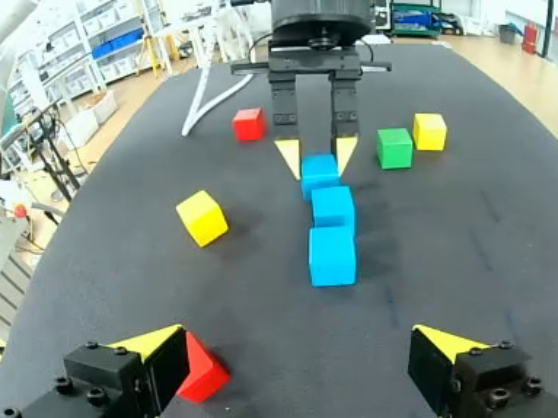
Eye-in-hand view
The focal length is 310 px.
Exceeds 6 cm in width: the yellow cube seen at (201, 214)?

No.

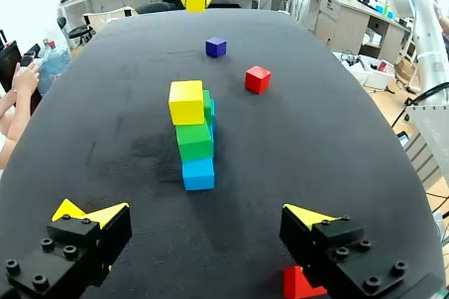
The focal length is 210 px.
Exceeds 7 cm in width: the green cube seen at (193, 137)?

No.

